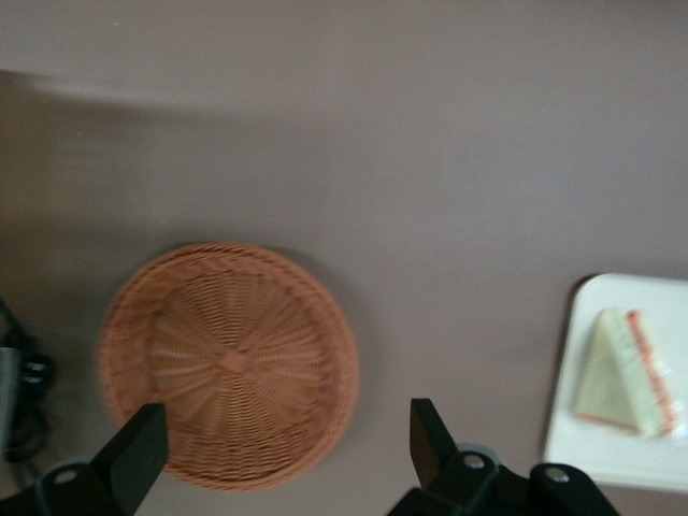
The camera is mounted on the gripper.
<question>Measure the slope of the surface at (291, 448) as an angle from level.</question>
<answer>45°</answer>
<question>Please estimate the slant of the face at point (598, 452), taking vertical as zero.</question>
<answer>88°</answer>
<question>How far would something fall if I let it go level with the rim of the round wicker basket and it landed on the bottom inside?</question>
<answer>4.4 centimeters</answer>
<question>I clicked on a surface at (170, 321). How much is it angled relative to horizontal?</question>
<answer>2°</answer>
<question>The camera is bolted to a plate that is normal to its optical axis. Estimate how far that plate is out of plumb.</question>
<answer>83°</answer>
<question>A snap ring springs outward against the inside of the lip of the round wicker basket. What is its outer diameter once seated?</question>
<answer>27.3 centimeters</answer>
